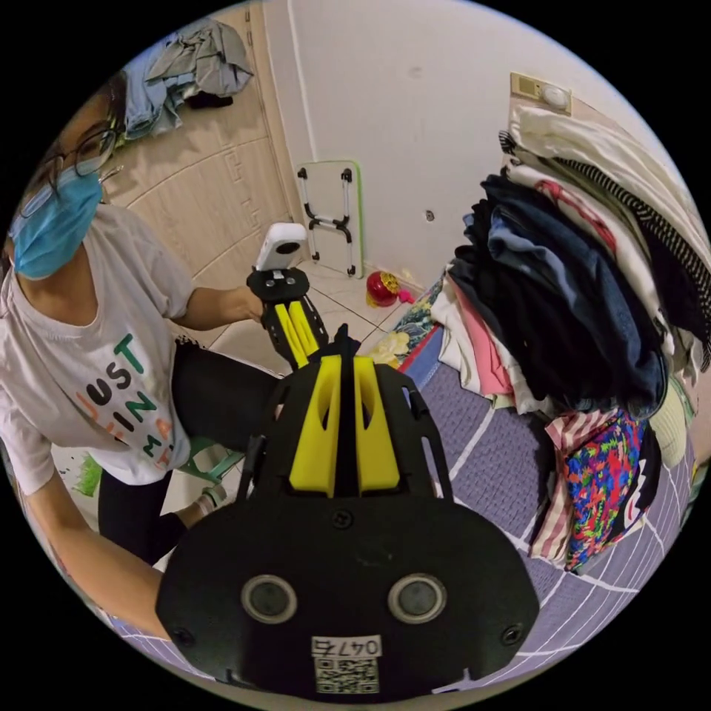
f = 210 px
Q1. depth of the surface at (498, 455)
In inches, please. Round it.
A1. 12 in, roughly.

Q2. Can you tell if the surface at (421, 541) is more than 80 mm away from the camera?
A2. no

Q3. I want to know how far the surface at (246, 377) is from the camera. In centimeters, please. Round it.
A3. 46 cm or so.

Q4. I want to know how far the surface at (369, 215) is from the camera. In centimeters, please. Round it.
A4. Roughly 113 cm.

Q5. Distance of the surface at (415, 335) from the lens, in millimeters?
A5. Around 468 mm.

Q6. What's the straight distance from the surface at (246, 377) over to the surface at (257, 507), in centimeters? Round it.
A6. Close to 48 cm.

